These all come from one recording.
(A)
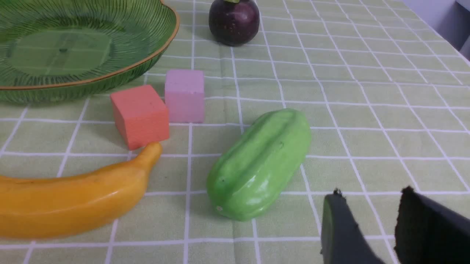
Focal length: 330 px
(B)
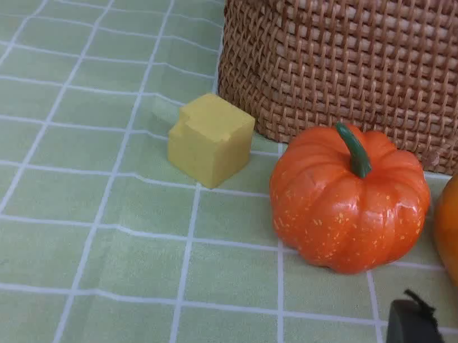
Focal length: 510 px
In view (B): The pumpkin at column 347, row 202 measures 3 inches across.
